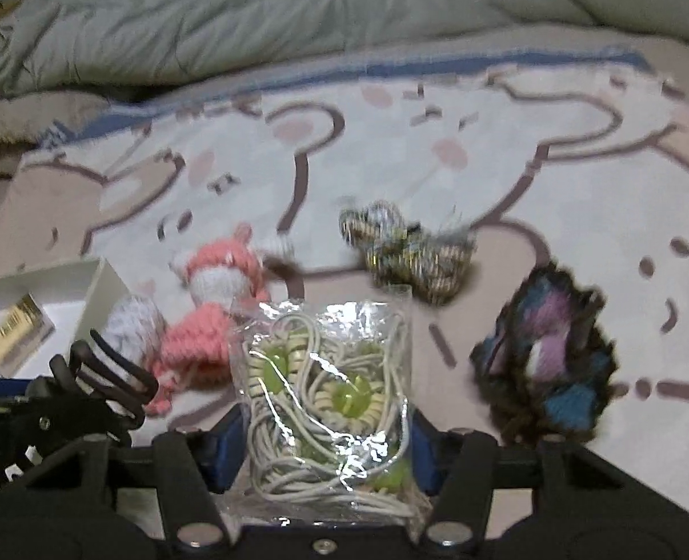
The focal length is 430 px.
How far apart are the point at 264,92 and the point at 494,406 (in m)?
0.449

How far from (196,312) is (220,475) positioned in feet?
0.614

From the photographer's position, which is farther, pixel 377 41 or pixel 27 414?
pixel 377 41

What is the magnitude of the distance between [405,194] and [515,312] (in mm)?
179

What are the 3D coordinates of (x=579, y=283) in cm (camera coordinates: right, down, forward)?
(16.1, 0.0, 26.1)

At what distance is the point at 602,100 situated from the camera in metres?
0.379

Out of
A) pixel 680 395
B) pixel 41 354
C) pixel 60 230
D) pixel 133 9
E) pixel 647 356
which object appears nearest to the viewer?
pixel 680 395

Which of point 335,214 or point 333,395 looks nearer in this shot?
point 333,395

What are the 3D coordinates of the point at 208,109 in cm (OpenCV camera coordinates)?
(-16.9, -21.8, 49.1)

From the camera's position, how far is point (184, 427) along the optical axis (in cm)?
24.7

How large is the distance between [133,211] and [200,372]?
0.823 feet

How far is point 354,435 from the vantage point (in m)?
0.124

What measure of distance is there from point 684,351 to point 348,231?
24.8 centimetres

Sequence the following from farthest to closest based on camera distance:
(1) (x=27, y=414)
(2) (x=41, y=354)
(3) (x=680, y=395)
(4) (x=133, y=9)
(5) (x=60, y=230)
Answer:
(4) (x=133, y=9) > (5) (x=60, y=230) > (2) (x=41, y=354) > (3) (x=680, y=395) > (1) (x=27, y=414)

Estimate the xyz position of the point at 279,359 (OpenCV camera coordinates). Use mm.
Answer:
(-22, 26, 138)

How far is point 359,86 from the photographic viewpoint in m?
0.464

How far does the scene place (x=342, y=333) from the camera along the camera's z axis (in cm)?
13.9

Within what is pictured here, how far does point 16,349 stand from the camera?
0.300 meters

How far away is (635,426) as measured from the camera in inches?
7.58

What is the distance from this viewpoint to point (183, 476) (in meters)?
0.069

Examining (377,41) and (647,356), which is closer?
(647,356)

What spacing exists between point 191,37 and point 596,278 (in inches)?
26.27

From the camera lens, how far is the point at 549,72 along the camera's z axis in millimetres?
423
